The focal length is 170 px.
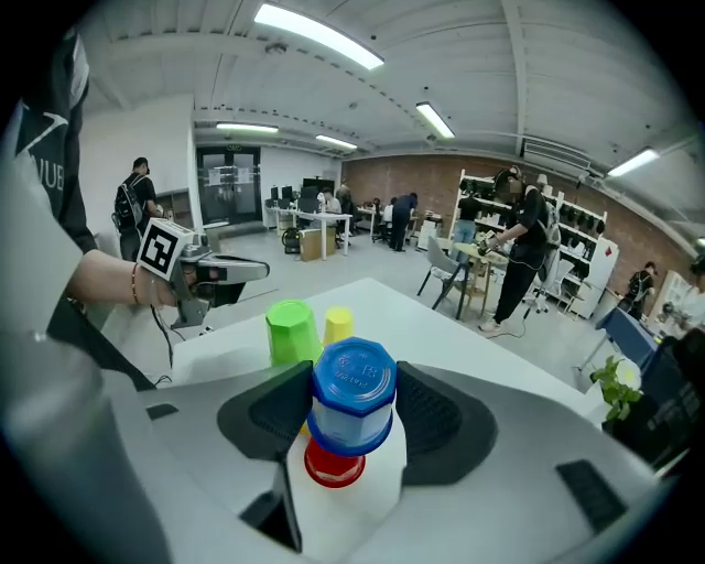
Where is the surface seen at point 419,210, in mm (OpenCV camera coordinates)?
(1809, -1966, 4215)

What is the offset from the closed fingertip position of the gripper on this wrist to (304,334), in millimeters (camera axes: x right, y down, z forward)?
(-40, -3, 47)

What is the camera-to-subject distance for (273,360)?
0.161 meters

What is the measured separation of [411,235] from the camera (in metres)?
4.331

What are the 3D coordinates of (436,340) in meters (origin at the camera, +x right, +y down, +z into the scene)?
(0.187, 0.132, 0.341)

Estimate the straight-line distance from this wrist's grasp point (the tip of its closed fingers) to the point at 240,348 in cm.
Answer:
29.1

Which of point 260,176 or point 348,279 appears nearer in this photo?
point 348,279

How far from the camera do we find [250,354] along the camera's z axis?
0.276 metres

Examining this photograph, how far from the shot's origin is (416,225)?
4367 mm

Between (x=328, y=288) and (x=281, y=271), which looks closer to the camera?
(x=328, y=288)

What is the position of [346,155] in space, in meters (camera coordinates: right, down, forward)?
(-0.254, -4.606, 5.219)

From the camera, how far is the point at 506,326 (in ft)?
4.900

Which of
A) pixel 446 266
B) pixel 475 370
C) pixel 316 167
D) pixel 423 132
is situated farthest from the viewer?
pixel 316 167

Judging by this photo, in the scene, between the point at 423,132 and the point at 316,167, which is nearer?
the point at 423,132

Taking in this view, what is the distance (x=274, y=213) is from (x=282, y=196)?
5.029 ft

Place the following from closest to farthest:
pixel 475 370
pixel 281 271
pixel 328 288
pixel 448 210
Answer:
pixel 475 370 → pixel 328 288 → pixel 281 271 → pixel 448 210

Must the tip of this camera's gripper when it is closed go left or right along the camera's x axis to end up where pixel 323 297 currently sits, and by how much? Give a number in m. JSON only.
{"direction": "left", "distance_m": 0.080}

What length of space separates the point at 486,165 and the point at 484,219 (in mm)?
1435

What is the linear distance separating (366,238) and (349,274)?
7.853ft

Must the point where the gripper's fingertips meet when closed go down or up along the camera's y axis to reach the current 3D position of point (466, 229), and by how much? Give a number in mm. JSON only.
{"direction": "up", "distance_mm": 984}

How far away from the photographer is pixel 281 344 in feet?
0.486

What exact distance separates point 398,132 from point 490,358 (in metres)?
4.844

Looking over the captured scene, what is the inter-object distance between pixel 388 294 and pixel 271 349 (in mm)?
405

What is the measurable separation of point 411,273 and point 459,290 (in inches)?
43.06

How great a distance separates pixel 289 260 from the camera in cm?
273.9

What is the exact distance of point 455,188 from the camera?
11.160ft

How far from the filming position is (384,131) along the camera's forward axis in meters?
3.277
